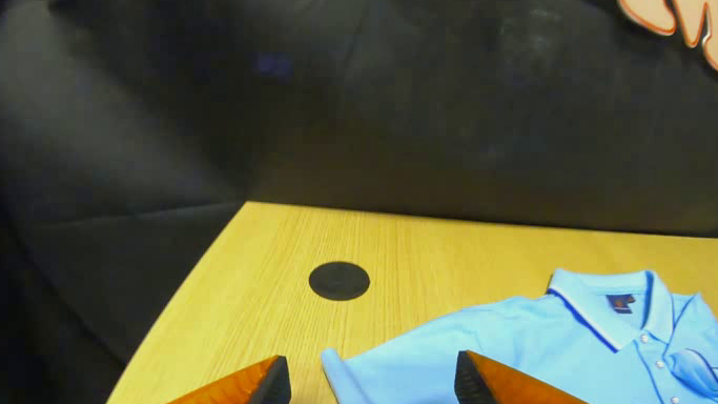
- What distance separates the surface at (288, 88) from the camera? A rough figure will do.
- 31 cm.
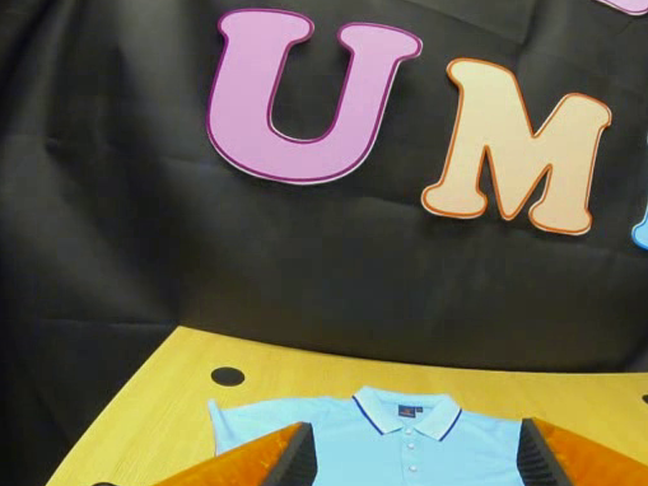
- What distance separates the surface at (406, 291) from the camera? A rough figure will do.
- 65 cm.
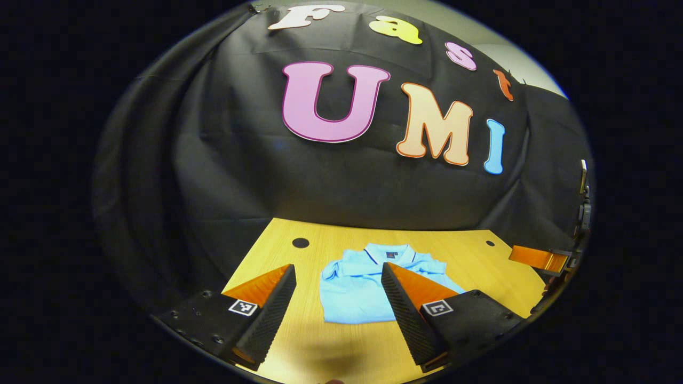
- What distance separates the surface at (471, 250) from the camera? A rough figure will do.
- 49 cm.
